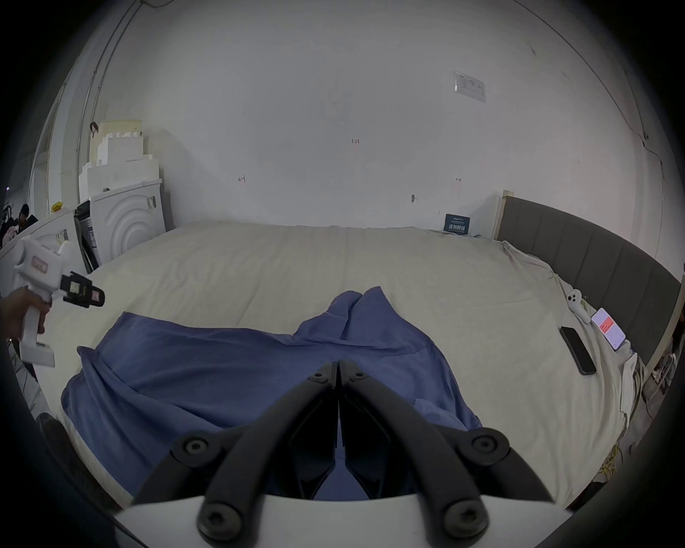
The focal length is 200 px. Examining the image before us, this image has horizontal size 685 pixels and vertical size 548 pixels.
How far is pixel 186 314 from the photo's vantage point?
328 mm

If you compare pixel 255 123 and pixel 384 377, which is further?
pixel 255 123

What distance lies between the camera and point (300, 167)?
0.975 m

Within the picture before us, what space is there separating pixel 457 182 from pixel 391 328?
3.508 feet

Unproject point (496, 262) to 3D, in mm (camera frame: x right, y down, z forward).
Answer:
(608, -50, 653)

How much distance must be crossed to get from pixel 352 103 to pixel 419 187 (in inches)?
23.00

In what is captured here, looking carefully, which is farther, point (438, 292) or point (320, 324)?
point (438, 292)

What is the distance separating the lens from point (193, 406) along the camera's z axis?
0.177 meters

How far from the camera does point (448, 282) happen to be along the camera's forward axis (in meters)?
0.509

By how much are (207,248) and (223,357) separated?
1.826 feet

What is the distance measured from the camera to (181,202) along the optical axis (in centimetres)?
103.6

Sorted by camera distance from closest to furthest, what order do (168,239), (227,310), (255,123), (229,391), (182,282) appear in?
(229,391)
(227,310)
(182,282)
(168,239)
(255,123)

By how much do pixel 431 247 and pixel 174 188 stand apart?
1.591 m

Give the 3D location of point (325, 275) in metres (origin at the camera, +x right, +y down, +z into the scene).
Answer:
(-0.045, 0.001, 0.513)

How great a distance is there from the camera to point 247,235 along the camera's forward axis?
0.813 metres

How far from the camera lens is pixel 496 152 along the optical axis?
33.99 inches

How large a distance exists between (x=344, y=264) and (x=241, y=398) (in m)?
0.440

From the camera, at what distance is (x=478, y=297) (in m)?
0.441

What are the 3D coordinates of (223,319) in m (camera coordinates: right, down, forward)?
(-0.223, 0.084, 0.333)

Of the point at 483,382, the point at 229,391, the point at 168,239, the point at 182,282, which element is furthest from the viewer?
the point at 168,239

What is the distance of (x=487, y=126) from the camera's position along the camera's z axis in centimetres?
79.5

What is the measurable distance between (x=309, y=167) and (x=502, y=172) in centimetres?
118.8

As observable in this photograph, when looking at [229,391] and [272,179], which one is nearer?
[229,391]
